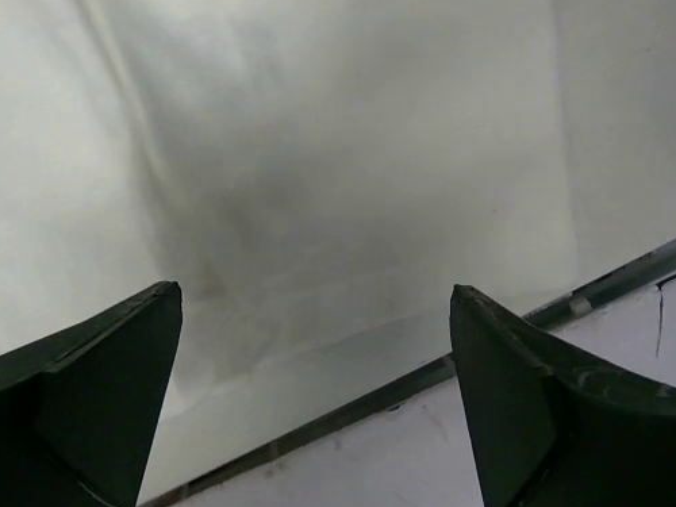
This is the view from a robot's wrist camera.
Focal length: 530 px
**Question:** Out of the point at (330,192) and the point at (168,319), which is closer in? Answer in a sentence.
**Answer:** Comparing the point at (330,192) and the point at (168,319), the smaller distance from the camera belongs to the point at (168,319).

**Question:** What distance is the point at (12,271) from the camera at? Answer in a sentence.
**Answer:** The camera is separated from the point at (12,271) by 7.5 inches.

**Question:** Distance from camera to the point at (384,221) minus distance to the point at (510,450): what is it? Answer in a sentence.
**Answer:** The depth gap between the point at (510,450) and the farther point at (384,221) is 4.2 inches.

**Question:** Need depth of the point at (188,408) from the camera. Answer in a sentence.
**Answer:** The z-distance from the camera to the point at (188,408) is 9.3 inches.

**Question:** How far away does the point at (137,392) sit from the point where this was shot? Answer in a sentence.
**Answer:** In this image, the depth of the point at (137,392) is roughly 4.7 inches.

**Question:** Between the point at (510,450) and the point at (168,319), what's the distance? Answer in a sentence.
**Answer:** The vector from the point at (510,450) to the point at (168,319) has a length of 3.5 inches.

